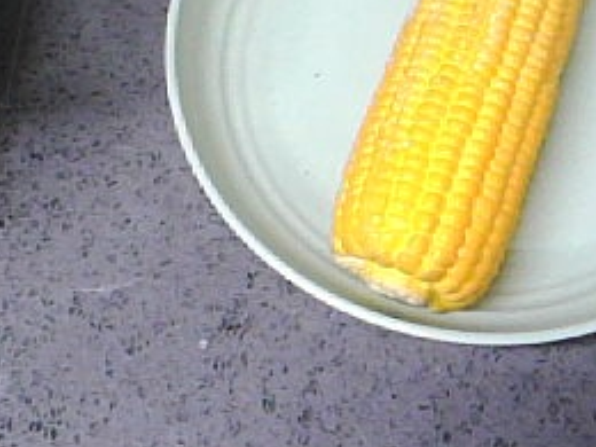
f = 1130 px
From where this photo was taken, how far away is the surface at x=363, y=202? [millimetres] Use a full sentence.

The camera sees the surface at x=363, y=202 at a depth of 312 mm.

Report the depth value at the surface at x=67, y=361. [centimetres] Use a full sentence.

The surface at x=67, y=361 has a depth from the camera of 35.2 cm.

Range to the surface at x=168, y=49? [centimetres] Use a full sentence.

The depth of the surface at x=168, y=49 is 35.3 cm.

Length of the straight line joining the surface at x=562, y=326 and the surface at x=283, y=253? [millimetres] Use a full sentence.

The distance from the surface at x=562, y=326 to the surface at x=283, y=253 is 81 mm.

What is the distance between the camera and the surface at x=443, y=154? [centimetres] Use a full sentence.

Looking through the camera, the surface at x=443, y=154 is about 30.8 cm away.

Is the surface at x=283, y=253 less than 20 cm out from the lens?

No.

